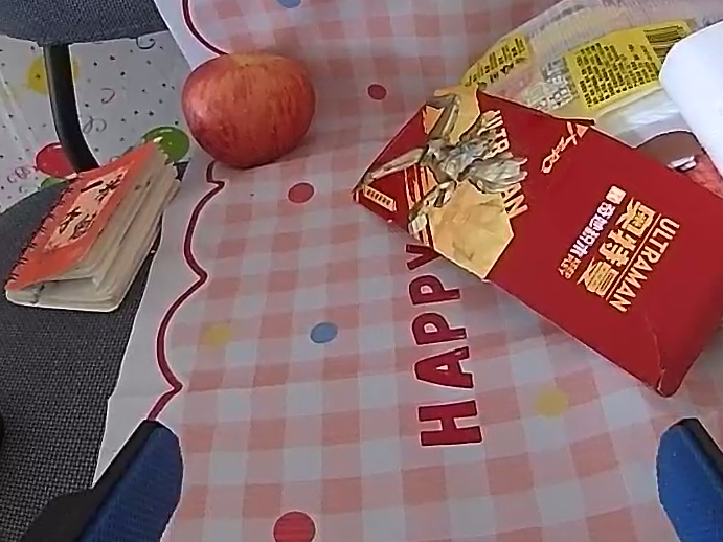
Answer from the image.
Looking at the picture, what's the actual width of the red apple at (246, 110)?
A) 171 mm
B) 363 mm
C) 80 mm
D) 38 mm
C
